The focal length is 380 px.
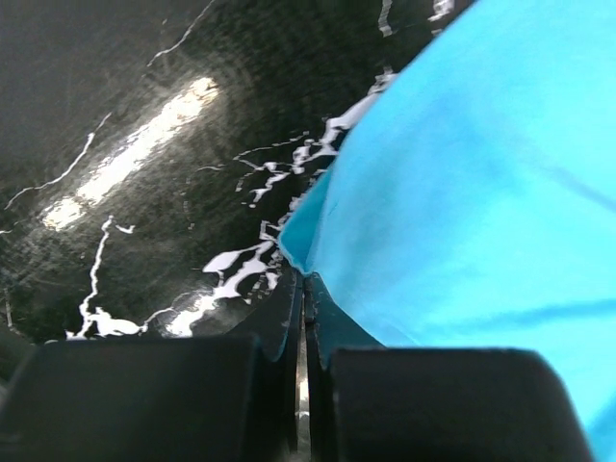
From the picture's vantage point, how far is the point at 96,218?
0.146m

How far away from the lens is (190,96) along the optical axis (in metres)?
0.140

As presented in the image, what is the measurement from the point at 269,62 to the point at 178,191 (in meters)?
0.061

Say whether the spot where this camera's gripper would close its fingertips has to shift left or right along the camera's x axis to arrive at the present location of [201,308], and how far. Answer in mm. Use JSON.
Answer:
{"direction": "left", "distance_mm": 45}

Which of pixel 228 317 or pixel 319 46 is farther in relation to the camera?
pixel 228 317

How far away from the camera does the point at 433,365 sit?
0.035m

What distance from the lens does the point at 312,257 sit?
0.156m

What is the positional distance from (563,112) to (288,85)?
116mm

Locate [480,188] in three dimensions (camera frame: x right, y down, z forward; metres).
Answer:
(0.074, -0.020, 0.161)

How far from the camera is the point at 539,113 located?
0.155 m

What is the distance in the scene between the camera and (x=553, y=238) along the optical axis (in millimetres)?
170

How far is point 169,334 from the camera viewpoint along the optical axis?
0.163m

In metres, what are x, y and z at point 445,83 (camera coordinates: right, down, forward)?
(0.055, -0.061, 0.150)

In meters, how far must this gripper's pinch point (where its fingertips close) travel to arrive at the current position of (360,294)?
0.030

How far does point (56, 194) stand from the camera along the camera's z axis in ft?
0.467

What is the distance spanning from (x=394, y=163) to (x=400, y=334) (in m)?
0.077

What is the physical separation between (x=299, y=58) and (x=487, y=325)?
14.5cm

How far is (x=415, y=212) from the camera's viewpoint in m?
0.160

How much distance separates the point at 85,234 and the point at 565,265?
0.211 metres

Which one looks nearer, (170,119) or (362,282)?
(170,119)

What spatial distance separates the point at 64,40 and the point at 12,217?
68 millimetres

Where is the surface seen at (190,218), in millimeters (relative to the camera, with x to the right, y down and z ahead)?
(-48, -7, 152)

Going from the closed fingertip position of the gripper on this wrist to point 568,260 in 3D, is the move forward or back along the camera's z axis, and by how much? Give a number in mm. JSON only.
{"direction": "forward", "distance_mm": 24}

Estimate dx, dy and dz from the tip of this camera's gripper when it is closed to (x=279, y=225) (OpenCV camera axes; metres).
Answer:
(-0.011, -0.023, 0.008)
